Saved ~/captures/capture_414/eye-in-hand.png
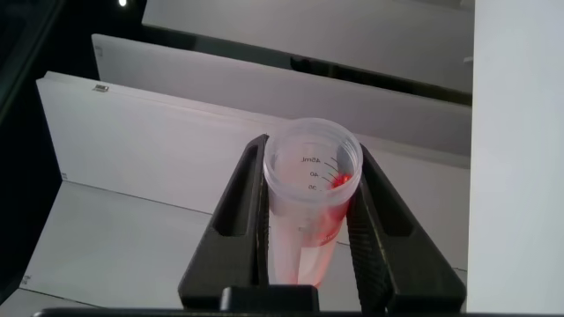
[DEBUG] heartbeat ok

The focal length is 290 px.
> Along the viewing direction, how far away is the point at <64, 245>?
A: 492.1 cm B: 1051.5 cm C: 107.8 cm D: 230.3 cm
C
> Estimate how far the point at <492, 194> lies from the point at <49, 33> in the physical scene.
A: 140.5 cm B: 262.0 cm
B
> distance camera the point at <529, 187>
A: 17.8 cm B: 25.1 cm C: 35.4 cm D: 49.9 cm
B
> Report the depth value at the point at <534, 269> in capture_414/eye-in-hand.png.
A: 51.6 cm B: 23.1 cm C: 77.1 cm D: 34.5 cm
B
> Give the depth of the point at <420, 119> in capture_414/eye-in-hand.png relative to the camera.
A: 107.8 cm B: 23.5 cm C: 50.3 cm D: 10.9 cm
A
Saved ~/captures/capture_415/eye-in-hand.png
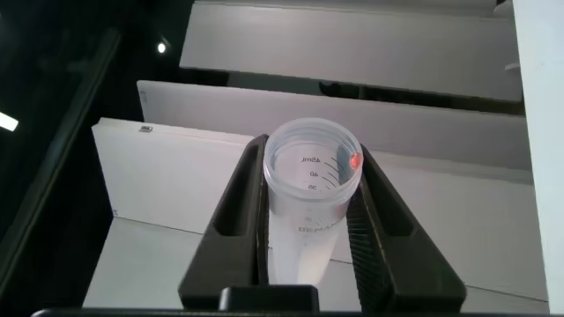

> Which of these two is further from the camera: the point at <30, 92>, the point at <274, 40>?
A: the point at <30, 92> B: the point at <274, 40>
A
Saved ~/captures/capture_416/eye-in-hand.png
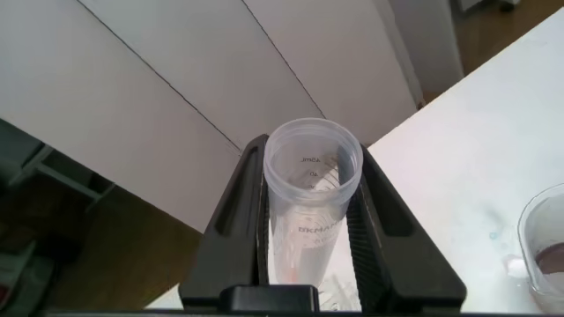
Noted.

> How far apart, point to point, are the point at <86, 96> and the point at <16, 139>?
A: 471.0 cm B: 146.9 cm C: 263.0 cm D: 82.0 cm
C
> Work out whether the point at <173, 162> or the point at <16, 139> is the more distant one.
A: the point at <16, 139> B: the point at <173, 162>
A
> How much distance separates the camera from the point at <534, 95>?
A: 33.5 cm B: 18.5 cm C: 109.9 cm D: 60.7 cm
A
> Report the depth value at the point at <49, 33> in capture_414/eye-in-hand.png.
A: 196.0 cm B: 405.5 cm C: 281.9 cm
A
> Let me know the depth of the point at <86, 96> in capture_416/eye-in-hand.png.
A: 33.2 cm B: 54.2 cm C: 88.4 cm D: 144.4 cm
C
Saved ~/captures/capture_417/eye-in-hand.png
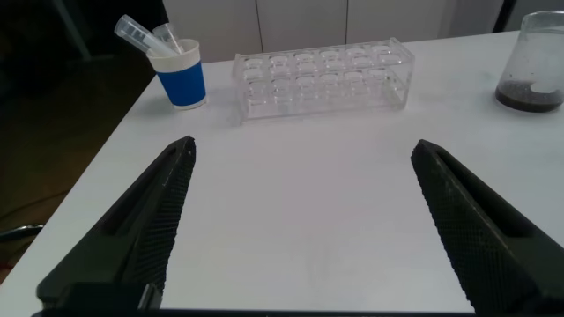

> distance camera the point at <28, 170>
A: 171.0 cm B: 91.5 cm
A
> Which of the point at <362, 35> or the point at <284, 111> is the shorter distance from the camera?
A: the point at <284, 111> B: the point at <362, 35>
A
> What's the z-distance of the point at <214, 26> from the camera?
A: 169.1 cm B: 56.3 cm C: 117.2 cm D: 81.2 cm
C
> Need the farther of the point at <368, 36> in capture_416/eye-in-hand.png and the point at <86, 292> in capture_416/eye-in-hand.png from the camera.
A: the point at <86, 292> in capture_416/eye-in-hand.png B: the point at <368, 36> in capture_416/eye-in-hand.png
A
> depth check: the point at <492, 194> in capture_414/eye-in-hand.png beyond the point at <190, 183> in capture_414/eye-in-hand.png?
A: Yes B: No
B
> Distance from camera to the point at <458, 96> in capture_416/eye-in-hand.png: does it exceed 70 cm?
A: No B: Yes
A
